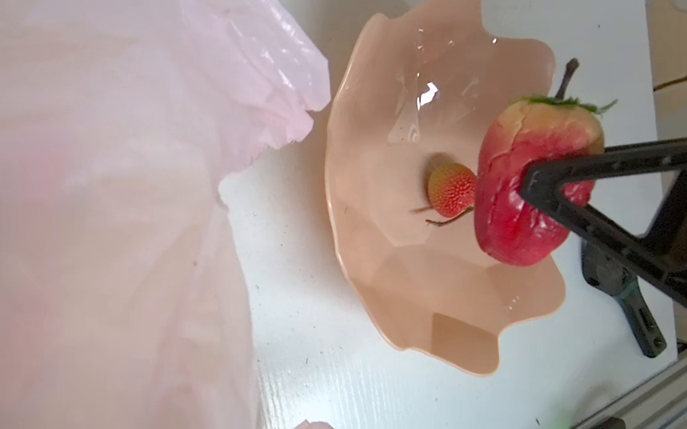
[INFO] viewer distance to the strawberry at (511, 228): 0.27 m
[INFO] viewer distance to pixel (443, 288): 0.39 m
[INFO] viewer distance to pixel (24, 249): 0.21 m
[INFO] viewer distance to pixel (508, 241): 0.27 m
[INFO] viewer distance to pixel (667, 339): 0.63 m
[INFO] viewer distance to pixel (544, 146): 0.26 m
